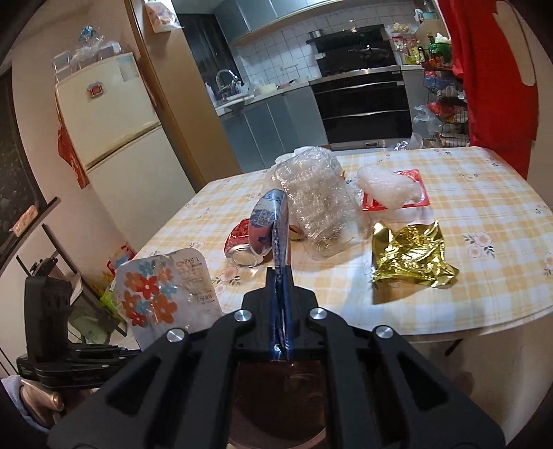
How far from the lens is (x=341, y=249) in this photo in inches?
13.85

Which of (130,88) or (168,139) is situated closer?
(130,88)

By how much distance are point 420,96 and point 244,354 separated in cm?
209.0

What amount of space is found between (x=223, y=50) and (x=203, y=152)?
2.145 m

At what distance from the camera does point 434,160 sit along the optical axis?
0.470m

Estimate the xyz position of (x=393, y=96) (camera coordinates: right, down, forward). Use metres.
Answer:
(1.055, -1.126, 1.468)

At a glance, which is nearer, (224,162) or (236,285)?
(236,285)

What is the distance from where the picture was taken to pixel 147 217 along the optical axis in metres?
0.917

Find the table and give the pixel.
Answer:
(484, 221)

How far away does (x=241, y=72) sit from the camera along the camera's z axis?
231.9 centimetres

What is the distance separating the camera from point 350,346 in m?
0.061

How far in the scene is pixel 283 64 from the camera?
218.1 cm

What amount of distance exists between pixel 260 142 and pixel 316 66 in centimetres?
140.2

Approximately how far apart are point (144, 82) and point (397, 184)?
1219mm

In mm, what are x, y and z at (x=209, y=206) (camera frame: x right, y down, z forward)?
(-233, -51, 712)

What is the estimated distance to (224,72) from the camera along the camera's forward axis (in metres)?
1.703

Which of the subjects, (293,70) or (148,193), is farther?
(293,70)

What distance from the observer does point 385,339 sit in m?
0.062
